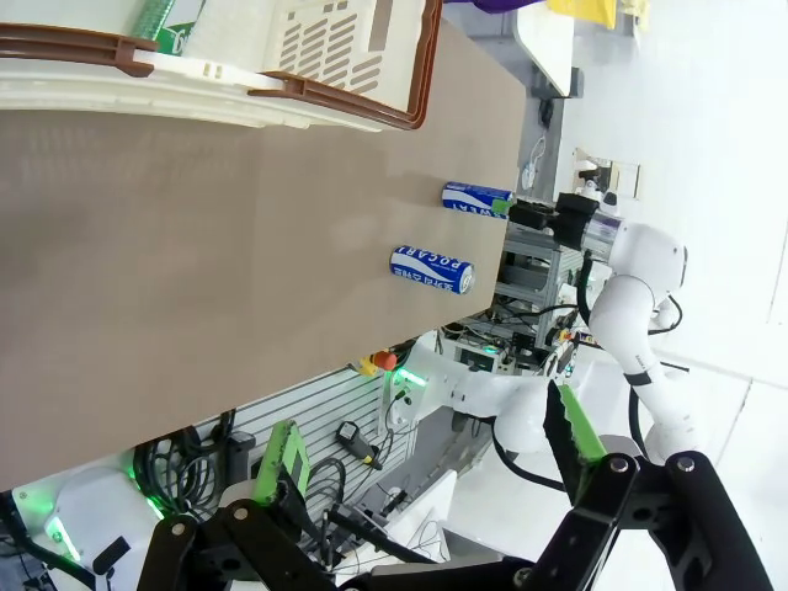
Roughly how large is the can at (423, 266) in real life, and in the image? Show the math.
True size ≈ 14.1 cm
Opposite edges: (391, 257), (475, 281)
Size in pixels = sqrt((475 - 391)^2 + (281 - 257)^2) = 87 px
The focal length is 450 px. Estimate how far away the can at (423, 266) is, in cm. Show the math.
Depth = focal length * true size / size in pixels = 450 * 14.1 / 87 = 72.9 cm
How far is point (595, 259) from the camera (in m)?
0.70
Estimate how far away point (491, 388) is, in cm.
99.2
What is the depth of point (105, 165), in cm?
31.7
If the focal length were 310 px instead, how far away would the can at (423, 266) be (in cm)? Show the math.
Depth = focal length * true size / size in pixels = 310 * 14.1 / 87 = 50.2 cm
